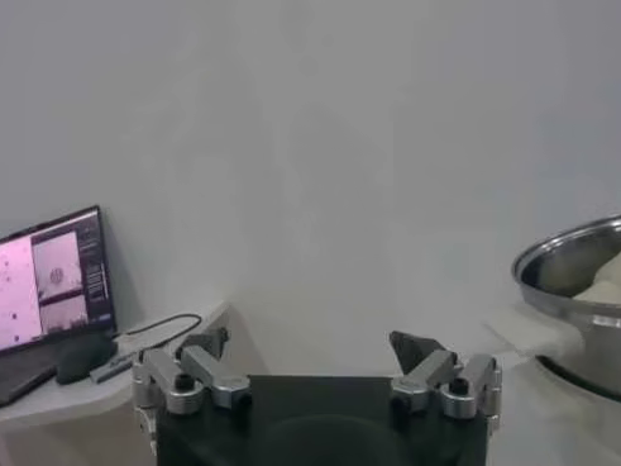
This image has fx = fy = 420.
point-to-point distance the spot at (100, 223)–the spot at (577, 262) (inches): 31.5
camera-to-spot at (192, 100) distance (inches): 31.3
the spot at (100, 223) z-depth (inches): 32.4
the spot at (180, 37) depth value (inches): 31.2
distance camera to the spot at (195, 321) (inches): 26.2
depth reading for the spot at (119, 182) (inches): 33.1
